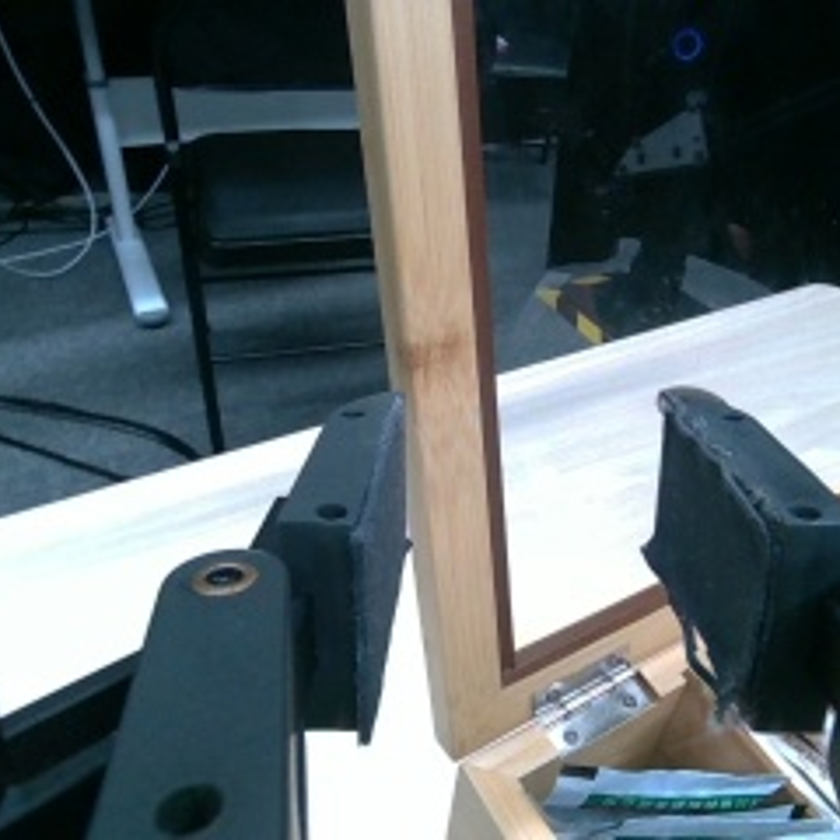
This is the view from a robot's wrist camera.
Measured against the small metal hinge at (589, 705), the lid falls to the right in the image.
Compared with the lid, the box at (495, 670) sits to the left in the photo.
the on-screen vertical direction for getting the lid to the small metal hinge is down
Vertical direction of the box at (495, 670) from the lid in the frame: down
